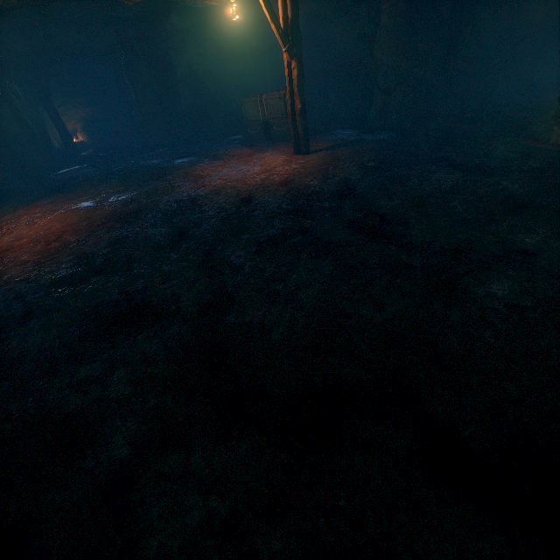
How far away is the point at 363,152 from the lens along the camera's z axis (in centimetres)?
873

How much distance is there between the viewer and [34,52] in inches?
464

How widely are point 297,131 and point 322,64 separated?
6.24 metres

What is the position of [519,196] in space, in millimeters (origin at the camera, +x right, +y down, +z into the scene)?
(4063, -1419, 4754)

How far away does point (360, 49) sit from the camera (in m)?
11.5

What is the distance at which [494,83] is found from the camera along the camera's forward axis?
11.6m

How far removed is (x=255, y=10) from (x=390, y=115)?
25.4ft

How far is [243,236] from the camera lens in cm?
496

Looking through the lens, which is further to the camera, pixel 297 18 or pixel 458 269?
pixel 297 18

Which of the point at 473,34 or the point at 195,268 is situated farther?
the point at 473,34

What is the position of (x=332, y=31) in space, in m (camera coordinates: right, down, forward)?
(2.22, -10.58, 11.95)

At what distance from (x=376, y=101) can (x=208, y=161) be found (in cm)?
675

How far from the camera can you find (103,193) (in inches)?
349

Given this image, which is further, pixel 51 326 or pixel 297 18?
pixel 297 18

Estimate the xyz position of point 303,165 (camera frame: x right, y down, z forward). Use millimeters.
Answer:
(687, -3384, 8297)

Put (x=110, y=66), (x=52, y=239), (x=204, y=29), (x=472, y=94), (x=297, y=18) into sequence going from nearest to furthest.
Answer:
(x=52, y=239) → (x=297, y=18) → (x=472, y=94) → (x=204, y=29) → (x=110, y=66)

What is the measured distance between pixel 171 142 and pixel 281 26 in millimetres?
9306

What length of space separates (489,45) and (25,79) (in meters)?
21.2

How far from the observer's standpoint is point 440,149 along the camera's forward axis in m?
7.84

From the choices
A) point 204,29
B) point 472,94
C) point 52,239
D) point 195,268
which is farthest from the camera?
point 204,29

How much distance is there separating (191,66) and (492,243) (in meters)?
16.3

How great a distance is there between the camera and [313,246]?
4434 millimetres

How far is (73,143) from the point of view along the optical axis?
56.3 ft
